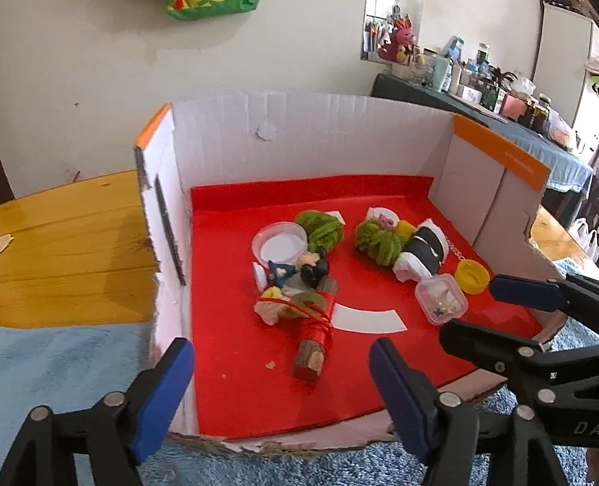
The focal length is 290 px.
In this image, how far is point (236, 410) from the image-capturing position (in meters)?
0.126

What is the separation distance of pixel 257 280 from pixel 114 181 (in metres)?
0.281

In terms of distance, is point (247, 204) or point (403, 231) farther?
point (247, 204)

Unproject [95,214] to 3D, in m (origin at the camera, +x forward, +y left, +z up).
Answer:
(0.267, 0.229, 0.037)

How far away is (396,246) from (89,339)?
0.234 meters

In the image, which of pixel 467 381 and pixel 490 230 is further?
pixel 490 230

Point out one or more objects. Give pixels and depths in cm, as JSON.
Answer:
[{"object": "cardboard box", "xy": [308, 137], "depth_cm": 24.6}, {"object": "red-wrapped stick", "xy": [315, 335], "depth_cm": 15.1}]

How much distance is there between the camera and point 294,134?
9.48 inches

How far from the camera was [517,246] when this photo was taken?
0.205 metres

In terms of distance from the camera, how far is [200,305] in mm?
181

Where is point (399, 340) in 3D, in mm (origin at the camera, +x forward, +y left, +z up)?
(169, -65, -61)

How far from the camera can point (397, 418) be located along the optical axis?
76 millimetres

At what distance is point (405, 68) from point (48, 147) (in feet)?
5.401

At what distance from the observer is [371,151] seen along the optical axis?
268mm

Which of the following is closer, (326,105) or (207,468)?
(207,468)

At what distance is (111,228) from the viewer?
0.249m

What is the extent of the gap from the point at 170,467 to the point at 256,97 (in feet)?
0.852

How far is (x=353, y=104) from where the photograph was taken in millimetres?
237
